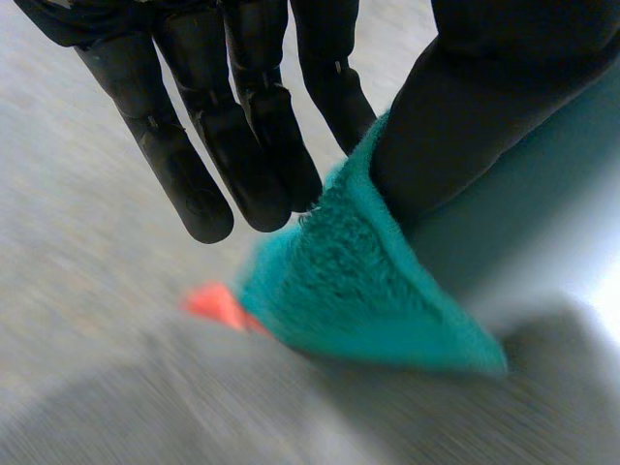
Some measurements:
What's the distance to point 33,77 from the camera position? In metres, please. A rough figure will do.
0.50 metres
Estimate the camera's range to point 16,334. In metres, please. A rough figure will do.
0.49 metres
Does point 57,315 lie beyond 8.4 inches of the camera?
yes
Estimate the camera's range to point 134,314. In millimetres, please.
538 millimetres
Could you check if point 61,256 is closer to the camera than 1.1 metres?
yes
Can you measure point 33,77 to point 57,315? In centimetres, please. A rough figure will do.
32 centimetres
